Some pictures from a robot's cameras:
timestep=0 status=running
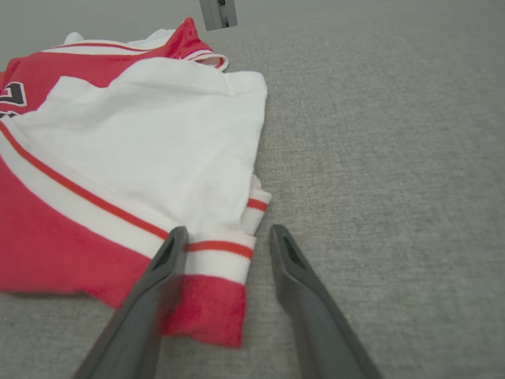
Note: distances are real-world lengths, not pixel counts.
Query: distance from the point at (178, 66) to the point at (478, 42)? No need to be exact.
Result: It comes to 8 inches.
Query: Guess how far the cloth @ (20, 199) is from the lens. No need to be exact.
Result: I'd say 4 inches.
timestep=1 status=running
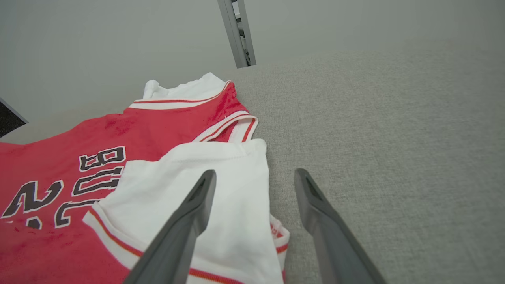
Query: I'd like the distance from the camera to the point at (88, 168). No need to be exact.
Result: About 8 inches.
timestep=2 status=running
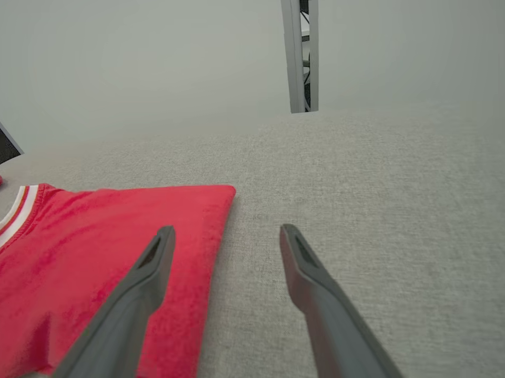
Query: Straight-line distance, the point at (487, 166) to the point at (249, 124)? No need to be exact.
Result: Approximately 10 inches.
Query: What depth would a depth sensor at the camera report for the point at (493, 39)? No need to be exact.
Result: About 21 inches.
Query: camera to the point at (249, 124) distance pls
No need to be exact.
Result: 14 inches.
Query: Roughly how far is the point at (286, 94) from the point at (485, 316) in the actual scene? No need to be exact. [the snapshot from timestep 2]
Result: ~23 inches
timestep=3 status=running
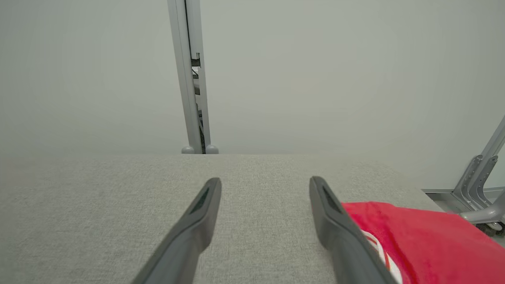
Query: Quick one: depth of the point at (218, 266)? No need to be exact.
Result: Looks like 8 inches.
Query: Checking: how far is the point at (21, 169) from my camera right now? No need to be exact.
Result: Roughly 13 inches from the viewpoint.
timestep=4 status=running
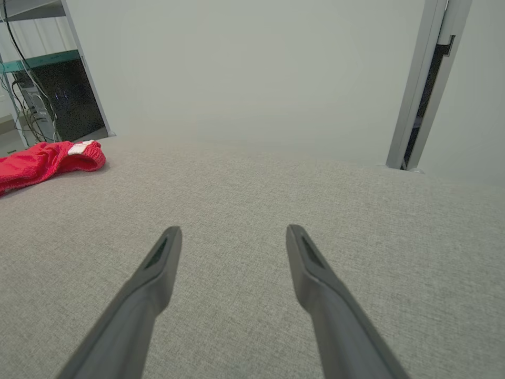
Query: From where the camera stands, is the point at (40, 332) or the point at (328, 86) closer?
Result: Looks like the point at (40, 332).
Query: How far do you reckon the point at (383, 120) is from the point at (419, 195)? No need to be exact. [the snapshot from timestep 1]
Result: Somewhere around 3 inches.
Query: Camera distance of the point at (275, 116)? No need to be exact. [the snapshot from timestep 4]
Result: About 27 inches.
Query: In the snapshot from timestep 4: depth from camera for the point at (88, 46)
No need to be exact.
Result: The camera is 33 inches from the point at (88, 46).
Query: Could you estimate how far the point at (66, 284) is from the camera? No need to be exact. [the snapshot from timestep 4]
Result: 8 inches, roughly.
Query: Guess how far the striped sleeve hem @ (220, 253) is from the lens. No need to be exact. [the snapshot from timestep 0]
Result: It's about 4 inches away.
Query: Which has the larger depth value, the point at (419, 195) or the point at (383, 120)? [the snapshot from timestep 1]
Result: The point at (383, 120), by depth.
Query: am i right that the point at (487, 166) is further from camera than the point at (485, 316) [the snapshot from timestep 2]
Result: yes
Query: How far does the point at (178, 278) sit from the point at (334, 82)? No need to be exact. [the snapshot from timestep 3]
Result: That's roughly 26 inches.
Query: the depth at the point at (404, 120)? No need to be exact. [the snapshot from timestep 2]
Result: I'd estimate 12 inches.
